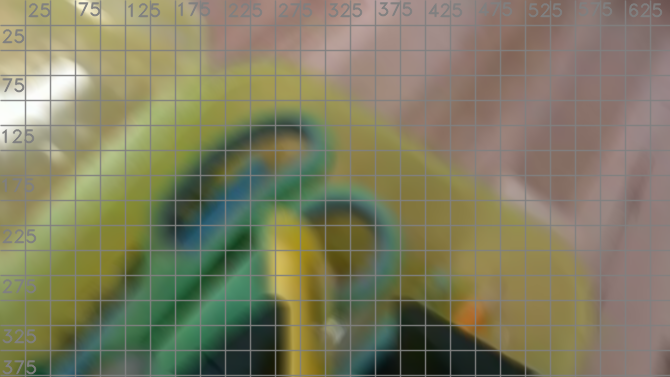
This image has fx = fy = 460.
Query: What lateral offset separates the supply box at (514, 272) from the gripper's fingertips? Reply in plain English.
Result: Looks like 7.0 cm to the right.
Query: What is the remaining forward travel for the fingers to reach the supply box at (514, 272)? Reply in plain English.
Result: 6.4 cm or so.
